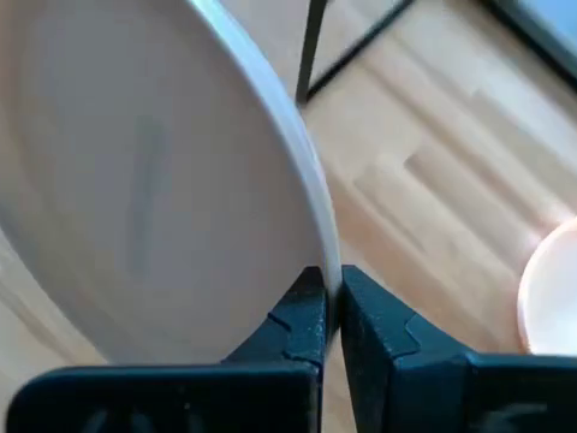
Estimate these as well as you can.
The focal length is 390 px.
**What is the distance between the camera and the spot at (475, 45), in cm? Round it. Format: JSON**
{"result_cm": 39}

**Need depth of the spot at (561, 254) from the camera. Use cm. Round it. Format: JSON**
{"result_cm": 36}

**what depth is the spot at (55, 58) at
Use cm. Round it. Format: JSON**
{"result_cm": 14}

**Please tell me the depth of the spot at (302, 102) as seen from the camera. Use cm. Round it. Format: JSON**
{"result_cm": 36}

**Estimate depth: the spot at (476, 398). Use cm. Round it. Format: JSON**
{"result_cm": 4}

